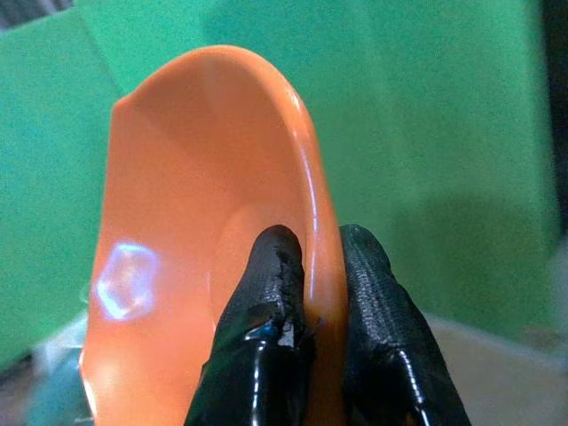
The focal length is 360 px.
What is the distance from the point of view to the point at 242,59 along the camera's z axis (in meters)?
0.099

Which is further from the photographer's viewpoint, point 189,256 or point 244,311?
point 189,256

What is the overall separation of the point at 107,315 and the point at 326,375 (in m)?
0.176

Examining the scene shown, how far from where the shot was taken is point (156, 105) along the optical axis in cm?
16.2

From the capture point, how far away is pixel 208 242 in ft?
0.592

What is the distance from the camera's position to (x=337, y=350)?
6.4 centimetres

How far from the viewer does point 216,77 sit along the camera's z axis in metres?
0.116

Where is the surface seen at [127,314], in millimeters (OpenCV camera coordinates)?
(-87, 58, 198)

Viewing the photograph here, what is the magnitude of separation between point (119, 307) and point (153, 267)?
0.030 m

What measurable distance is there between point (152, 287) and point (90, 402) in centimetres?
6.5

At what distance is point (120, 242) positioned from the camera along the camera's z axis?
203mm

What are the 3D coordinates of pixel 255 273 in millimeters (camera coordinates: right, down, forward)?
(-6, 13, 73)

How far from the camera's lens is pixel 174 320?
0.621 ft

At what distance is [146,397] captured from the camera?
0.183 m

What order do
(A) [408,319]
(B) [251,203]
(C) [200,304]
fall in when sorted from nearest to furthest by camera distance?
(A) [408,319]
(B) [251,203]
(C) [200,304]

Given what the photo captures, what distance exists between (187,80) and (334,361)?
11.1 cm

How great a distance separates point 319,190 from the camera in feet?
0.238

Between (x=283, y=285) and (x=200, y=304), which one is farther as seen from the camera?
(x=200, y=304)

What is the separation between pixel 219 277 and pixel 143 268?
2.05 inches

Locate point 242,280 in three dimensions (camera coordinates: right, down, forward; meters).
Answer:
(-0.009, 0.015, 0.074)

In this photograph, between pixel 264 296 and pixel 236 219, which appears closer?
pixel 264 296

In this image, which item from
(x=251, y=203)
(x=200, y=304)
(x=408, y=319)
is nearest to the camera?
(x=408, y=319)

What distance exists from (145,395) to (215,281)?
0.070 m
